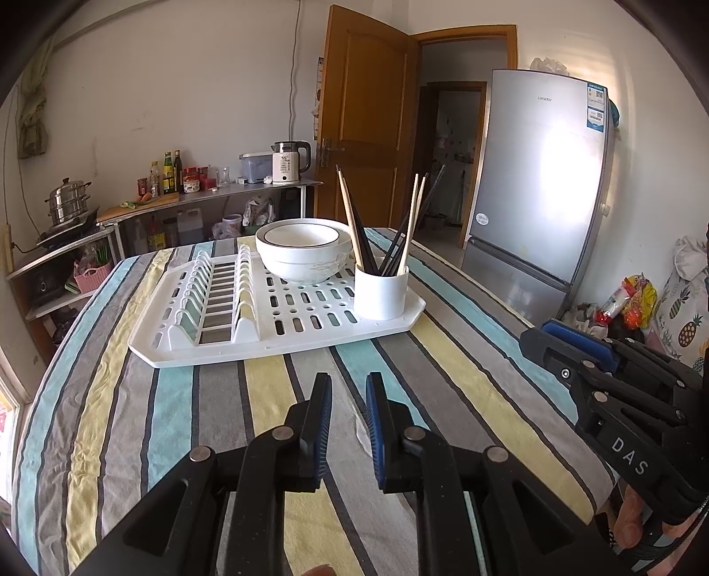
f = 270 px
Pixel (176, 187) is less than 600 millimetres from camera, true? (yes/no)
no
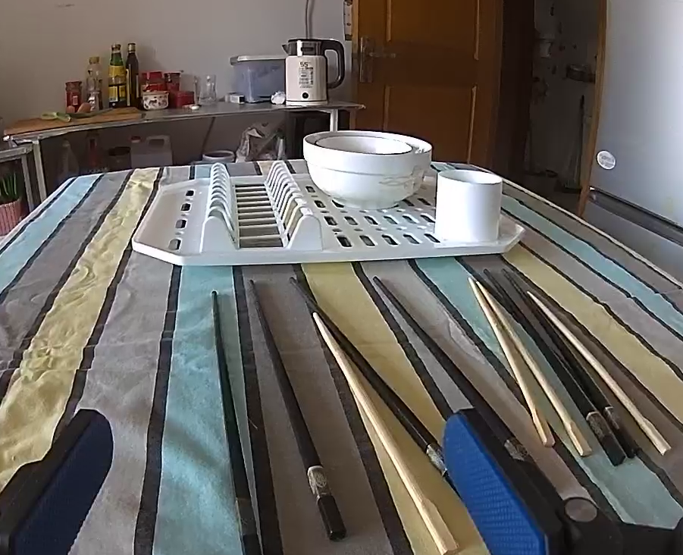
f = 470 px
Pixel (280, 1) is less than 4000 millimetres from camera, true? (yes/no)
yes
